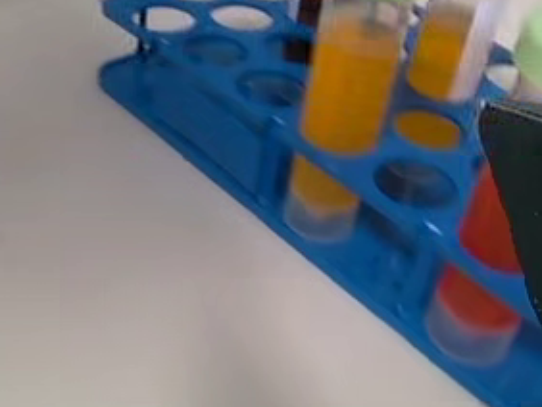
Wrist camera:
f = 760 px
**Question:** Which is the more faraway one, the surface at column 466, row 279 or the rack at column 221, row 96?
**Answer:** rack at column 221, row 96

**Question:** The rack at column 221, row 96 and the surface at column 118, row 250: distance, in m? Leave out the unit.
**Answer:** 0.070

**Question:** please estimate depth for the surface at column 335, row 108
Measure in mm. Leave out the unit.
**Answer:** 256

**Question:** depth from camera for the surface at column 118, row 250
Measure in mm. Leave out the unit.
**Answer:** 281

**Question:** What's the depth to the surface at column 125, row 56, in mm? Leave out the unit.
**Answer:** 368

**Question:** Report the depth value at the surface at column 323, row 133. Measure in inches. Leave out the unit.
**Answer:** 10.3

